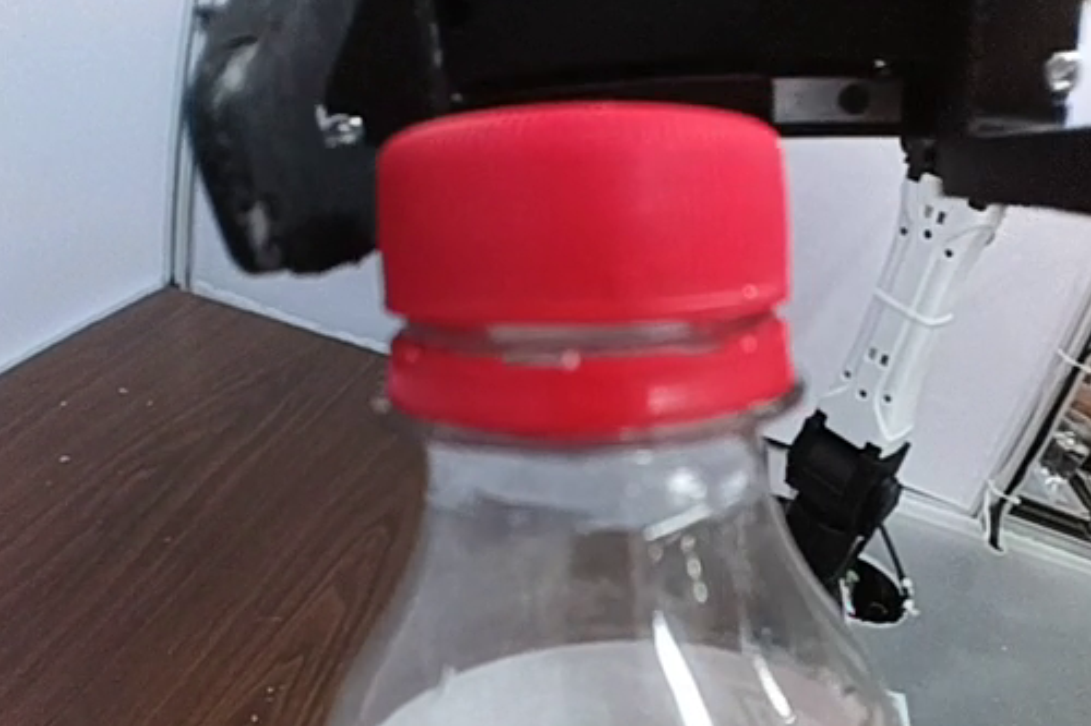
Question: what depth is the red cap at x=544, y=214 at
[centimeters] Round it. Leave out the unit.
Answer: 5

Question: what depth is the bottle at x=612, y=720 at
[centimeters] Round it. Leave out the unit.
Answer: 5

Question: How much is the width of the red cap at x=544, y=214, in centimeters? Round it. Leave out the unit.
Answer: 3

